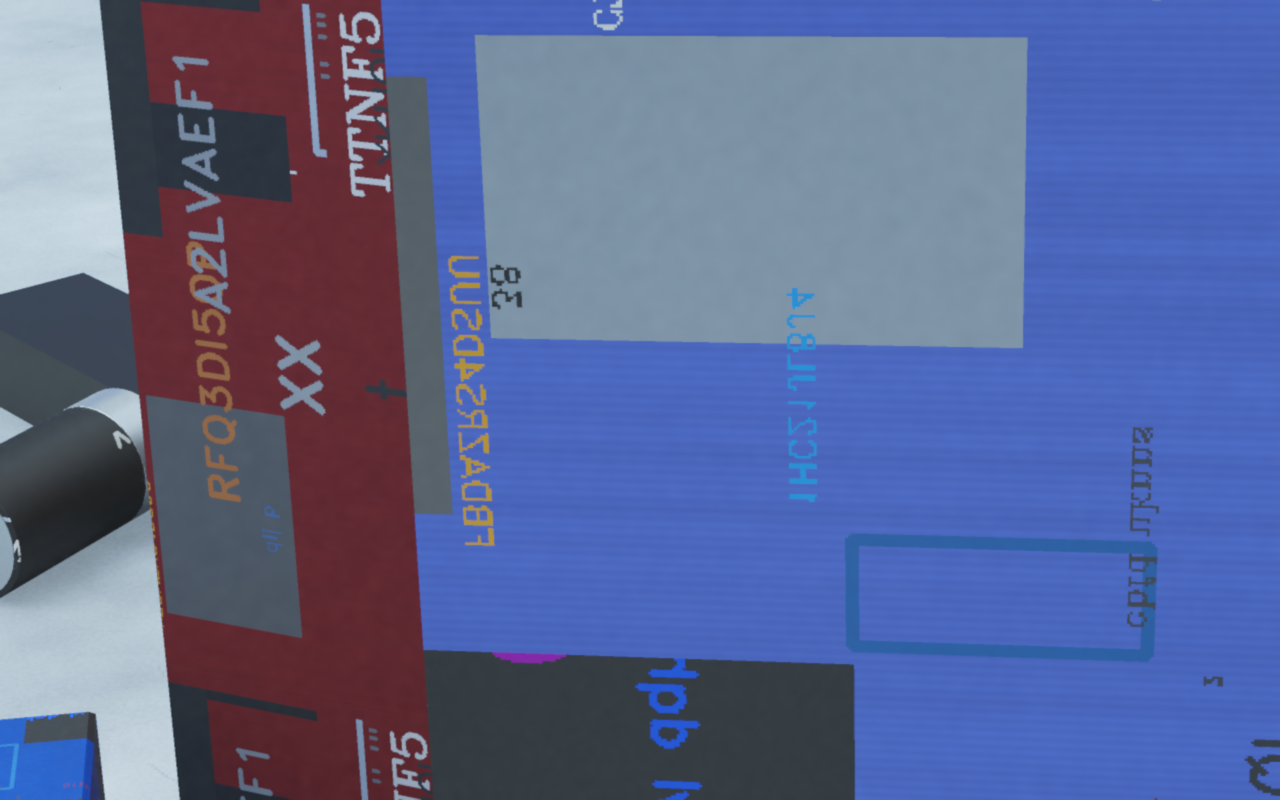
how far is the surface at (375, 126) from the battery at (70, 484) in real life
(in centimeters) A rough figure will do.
~24 centimetres

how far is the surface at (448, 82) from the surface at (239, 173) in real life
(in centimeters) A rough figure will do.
~20 centimetres

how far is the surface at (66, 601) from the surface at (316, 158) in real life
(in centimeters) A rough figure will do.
~23 centimetres

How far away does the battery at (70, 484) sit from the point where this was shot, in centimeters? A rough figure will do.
58 centimetres.

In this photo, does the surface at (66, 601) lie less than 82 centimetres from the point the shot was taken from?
Yes.

